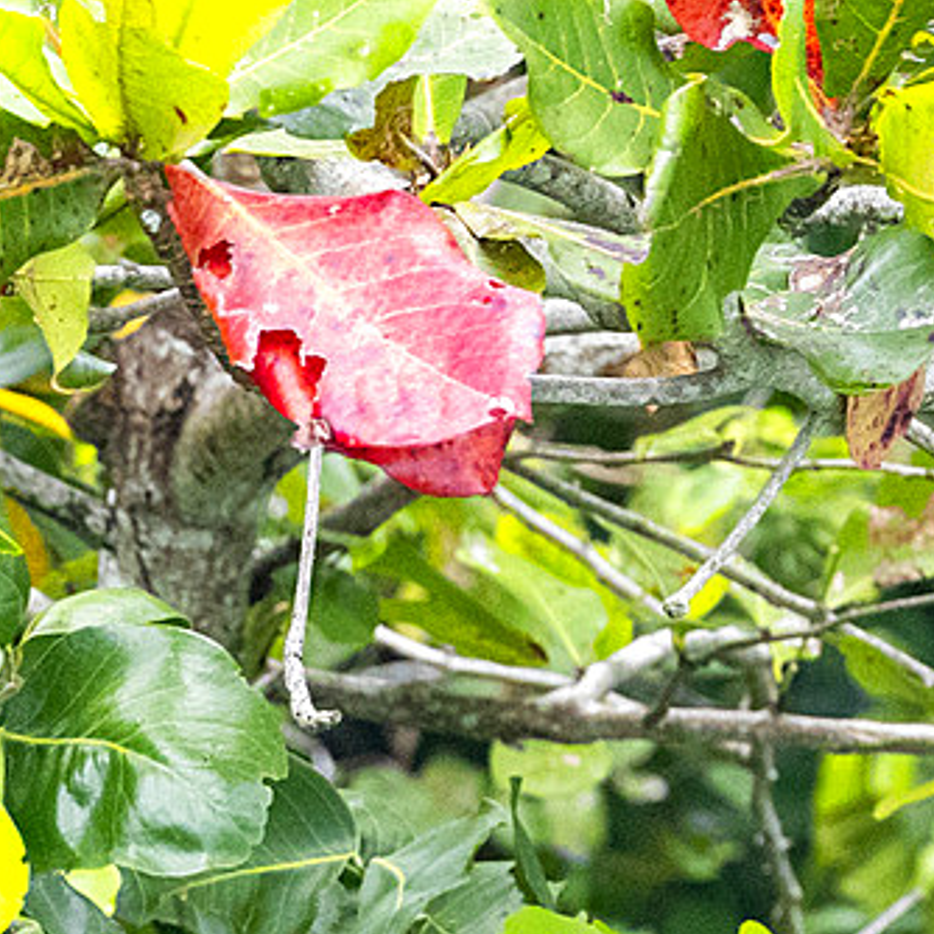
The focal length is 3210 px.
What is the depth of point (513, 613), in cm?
200.4
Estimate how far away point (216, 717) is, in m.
1.147
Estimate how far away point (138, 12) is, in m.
1.018
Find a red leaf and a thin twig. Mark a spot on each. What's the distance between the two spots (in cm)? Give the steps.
Red leaf: pixel (367, 325), depth ~ 107.3 cm
Thin twig: pixel (303, 611), depth ~ 103.3 cm
Gap across the image ~ 9.8 cm
Depth gap = 107.3 - 103.3 = 4.0 cm
Total distance = sqrt(gap across the image**2 + depth gap**2) = sqrt(9.8**2 + 4.0**2) = 10.6 cm
